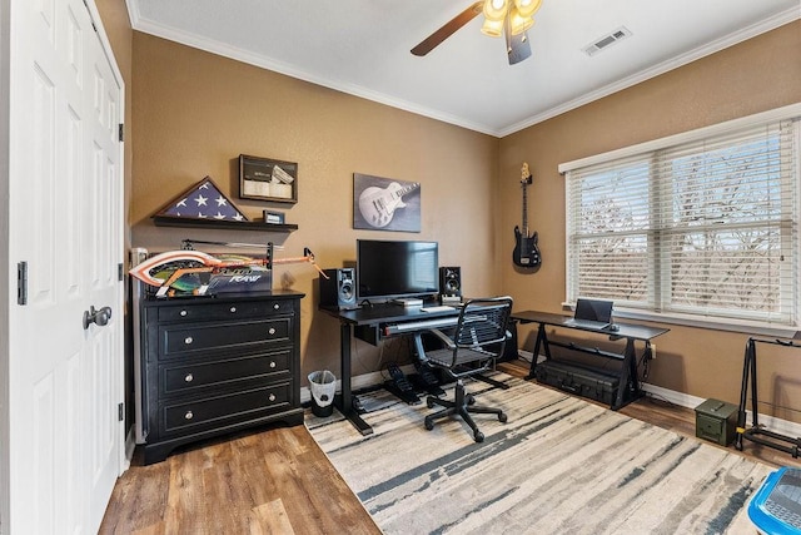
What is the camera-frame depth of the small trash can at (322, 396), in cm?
254.1
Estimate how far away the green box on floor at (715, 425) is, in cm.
218.9
